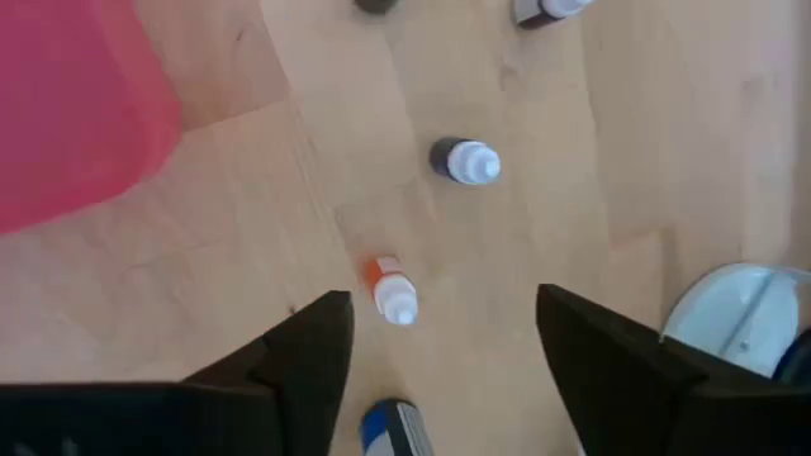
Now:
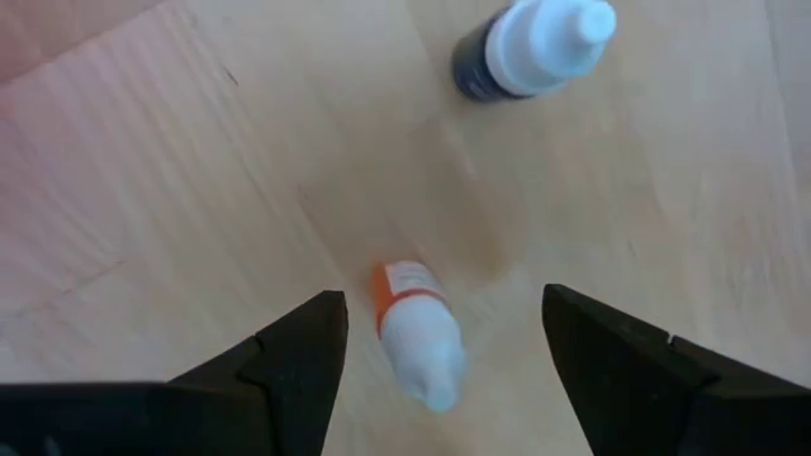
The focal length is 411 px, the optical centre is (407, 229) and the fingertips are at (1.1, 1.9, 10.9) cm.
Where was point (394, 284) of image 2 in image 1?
[383, 267]
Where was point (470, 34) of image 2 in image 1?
[442, 142]
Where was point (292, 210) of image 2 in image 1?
[329, 220]
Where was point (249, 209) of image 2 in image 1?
[305, 217]
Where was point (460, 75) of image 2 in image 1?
[433, 162]
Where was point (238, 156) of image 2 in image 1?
[306, 187]
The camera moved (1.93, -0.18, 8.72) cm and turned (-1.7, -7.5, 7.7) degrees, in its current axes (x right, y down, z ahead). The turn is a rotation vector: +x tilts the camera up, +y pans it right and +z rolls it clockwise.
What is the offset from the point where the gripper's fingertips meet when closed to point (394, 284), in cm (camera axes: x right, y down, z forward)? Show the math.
Match in image 1: (383, 267)
Lens distortion: small
Corrected for the turn = (383, 267) rotated by (1.7, 7.5, -7.7) degrees = (441, 254)
Parallax in x = 441 - 394 = 47 px
Pixels from centre = 441 - 407 = 34 px
Depth = (focal length × move right - pixels from centre × move ahead) / parallax = (411 × 1.93 - 34 × 8.72) / 47 = (793.23 - 296.48) / 47 = 496.75 / 47 = 10.6 cm
Right of the camera = (x - centre x) × depth / focal length = (394 - 407) × 10.6 / 411 = -0.3 cm
Down from the camera = (y - centre y) × depth / focal length = (284 - 229) × 10.6 / 411 = 1.4 cm
Offset = (right, down, depth) - fingertips = (-0.3, 1.4, 10.6) - (1.1, 1.9, 10.9) = (-1.4, -0.5, -0.3) cm
Between the fingers? yes
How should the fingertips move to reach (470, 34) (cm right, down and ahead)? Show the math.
Match in image 1: (442, 142)
Lens distortion: small
Corrected for the turn = (442, 142) rotated by (1.7, 7.5, -7.7) degrees = (484, 120)
Parallax in y = 120 - 34 = 86 px
Pixels from centre = 120 - 229 = -109 px
Depth = (focal length × move down - pixels from centre × move ahead) / parallax = (411 × (-0.18) - (-109) × 8.72) / 86 = (-73.98 - (-950.48)) / 86 = 876.5 / 86 = 10.2 cm
Right of the camera = (x - centre x) × depth / focal length = (470 - 407) × 10.2 / 411 = 1.6 cm
Down from the camera = (y - centre y) × depth / focal length = (34 - 229) × 10.2 / 411 = -4.8 cm
Offset = (right, down, depth) - fingertips = (1.6, -4.8, 10.2) - (1.1, 1.9, 10.9) = (0.5, -6.7, -0.7) cm
Between the fingers? no
